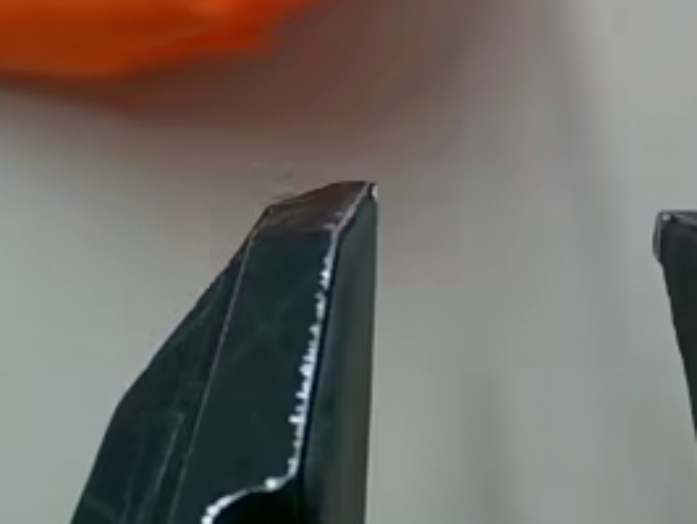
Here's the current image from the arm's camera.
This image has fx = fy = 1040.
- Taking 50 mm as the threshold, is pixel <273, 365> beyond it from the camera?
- Yep
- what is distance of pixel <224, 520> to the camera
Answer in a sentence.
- Pixel <224, 520> is at a depth of 59 mm.
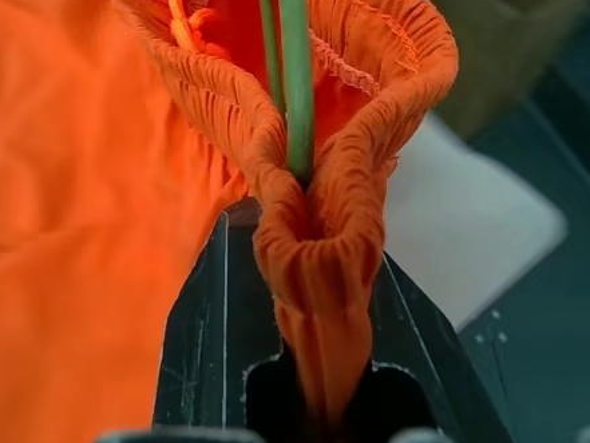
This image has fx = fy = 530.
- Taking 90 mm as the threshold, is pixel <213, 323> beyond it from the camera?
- Nope
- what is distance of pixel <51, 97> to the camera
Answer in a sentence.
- Pixel <51, 97> is at a depth of 300 mm.
